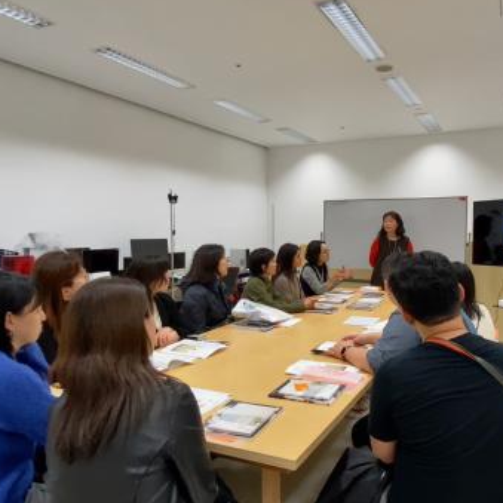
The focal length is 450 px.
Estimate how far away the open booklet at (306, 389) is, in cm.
175.2
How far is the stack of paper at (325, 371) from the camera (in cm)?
198.4
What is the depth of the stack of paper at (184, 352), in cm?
229.9
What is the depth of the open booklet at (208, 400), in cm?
168.0
